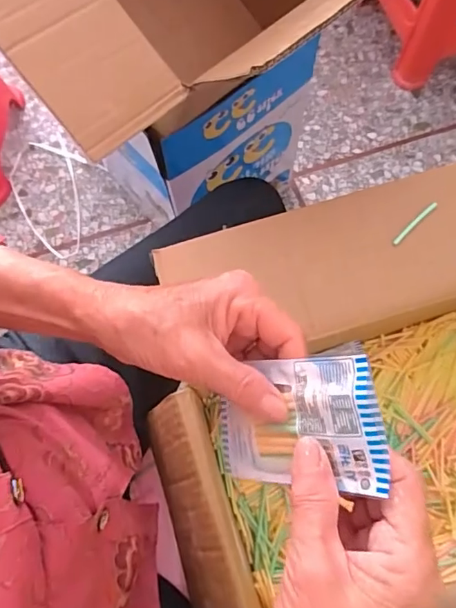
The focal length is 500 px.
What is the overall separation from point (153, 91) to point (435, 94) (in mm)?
1021

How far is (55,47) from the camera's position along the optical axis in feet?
1.40

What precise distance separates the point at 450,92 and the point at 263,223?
1.01 m

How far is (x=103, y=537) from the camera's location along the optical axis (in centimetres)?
37.1

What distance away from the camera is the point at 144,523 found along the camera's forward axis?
0.47 m

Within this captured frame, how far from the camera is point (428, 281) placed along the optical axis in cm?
48.2

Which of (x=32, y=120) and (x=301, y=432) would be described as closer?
(x=301, y=432)

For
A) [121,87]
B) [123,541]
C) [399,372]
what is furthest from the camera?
[399,372]

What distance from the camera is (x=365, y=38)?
1.28m

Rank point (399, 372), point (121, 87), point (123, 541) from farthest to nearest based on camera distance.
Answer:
point (399, 372), point (121, 87), point (123, 541)

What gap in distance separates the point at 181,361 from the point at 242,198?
397 millimetres

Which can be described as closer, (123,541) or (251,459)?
(251,459)

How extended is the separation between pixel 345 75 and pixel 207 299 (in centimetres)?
118.0

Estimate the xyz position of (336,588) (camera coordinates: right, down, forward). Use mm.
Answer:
(45, 118, 226)

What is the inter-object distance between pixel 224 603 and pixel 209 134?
21.97 inches

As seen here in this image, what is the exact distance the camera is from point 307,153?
1188 millimetres

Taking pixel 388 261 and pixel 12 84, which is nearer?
pixel 388 261

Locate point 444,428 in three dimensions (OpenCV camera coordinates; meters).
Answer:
(0.259, 0.146, 0.627)

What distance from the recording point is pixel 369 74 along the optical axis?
1250mm

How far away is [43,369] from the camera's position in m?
0.46

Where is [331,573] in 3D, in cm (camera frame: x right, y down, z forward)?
(4.4, 11.3, 22.9)

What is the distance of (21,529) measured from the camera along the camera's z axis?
0.880 feet

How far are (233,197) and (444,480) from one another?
1.374ft
